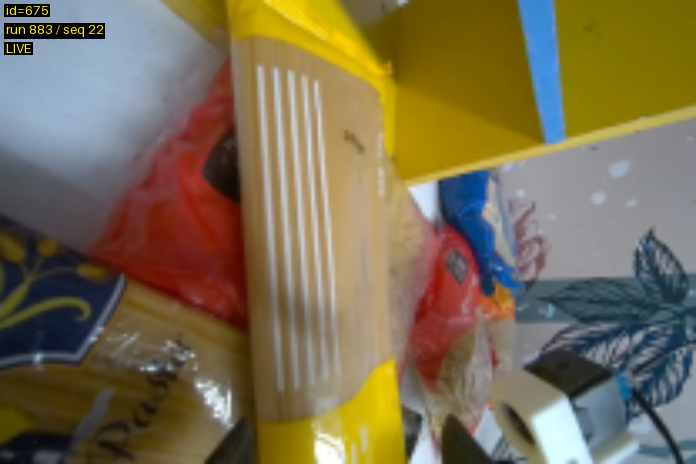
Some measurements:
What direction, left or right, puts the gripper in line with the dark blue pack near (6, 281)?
Left

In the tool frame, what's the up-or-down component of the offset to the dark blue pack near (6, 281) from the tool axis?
Up 5.3cm

